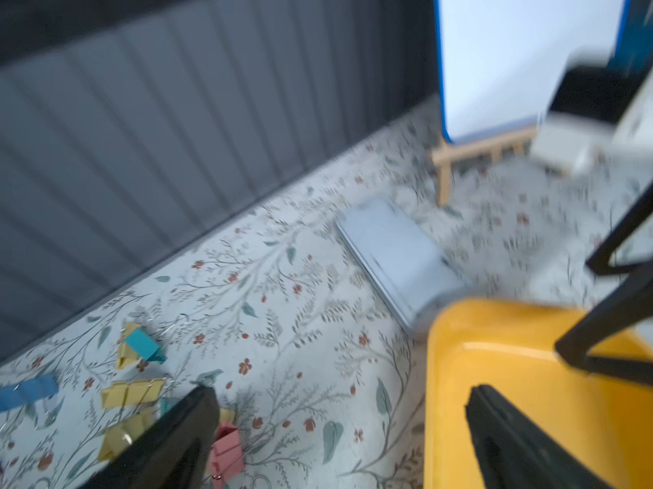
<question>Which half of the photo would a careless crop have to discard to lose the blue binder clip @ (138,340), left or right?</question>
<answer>left</answer>
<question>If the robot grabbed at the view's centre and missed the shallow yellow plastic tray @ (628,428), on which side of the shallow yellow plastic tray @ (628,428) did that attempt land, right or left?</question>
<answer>left</answer>
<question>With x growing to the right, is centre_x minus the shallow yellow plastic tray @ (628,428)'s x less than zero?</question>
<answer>yes</answer>
